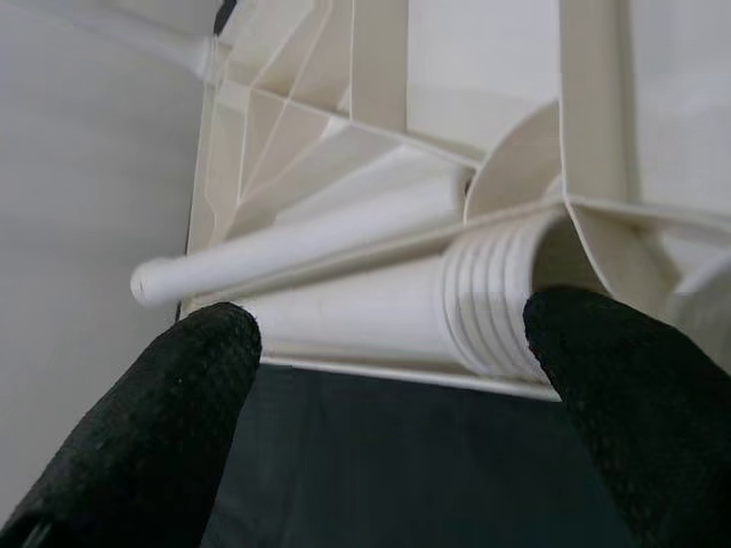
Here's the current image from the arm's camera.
Input: depth from camera for the point at (411, 94)
Measure in centimetres. Tell me briefly.
Output: Roughly 22.0 centimetres from the viewpoint.
Input: Let me know the depth of the point at (462, 268). Measure in centimetres. Tell me briefly.
Output: Around 12.3 centimetres.
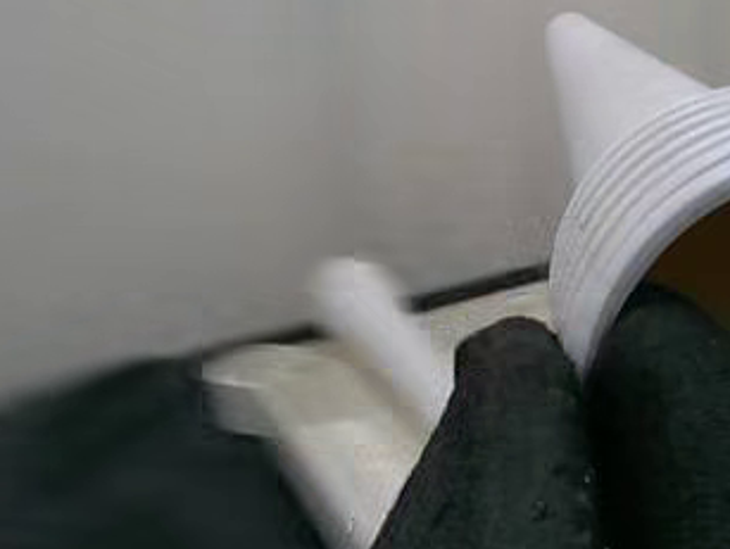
Input: depth from camera for the point at (355, 438)
Measure in centimetres. Tell me briefly.
Output: Roughly 48.6 centimetres from the viewpoint.
Input: Let me know the depth of the point at (433, 488). Measure in centimetres. Tell me briefly.
Output: Around 6.7 centimetres.
